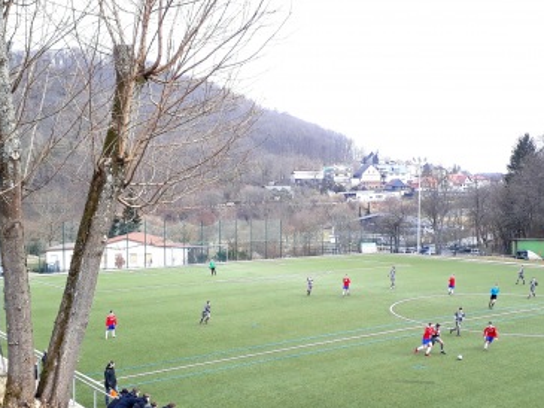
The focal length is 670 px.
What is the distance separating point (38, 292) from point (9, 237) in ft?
124

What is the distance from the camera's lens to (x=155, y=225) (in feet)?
257

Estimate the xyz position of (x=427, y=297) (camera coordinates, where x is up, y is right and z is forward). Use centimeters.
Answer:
(-548, 912, 3869)

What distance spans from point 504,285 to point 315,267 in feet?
61.6

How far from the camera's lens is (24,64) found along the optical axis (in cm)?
939

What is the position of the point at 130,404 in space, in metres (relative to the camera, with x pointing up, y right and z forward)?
(-4.36, -3.06, 14.68)

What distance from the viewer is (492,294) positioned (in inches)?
1351

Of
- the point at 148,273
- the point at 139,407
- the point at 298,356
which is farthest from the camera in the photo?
the point at 148,273

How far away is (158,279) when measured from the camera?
2045 inches

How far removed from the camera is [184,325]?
31.1m

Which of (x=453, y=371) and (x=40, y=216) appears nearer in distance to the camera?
(x=453, y=371)

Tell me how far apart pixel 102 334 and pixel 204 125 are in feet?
70.2

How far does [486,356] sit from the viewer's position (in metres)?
23.2

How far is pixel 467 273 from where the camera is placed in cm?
5225

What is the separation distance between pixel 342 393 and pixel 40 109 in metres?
12.5

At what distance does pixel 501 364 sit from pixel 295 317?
1229 cm

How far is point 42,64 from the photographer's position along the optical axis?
10.1 metres

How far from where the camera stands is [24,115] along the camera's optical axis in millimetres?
10316

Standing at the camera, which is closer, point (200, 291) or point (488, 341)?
point (488, 341)

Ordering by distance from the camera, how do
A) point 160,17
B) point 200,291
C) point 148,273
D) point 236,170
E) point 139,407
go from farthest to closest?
point 148,273, point 200,291, point 139,407, point 236,170, point 160,17

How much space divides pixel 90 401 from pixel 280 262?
4549 cm

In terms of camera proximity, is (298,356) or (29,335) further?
(298,356)

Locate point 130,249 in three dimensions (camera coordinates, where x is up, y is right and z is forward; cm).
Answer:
(-423, -1306, 6282)
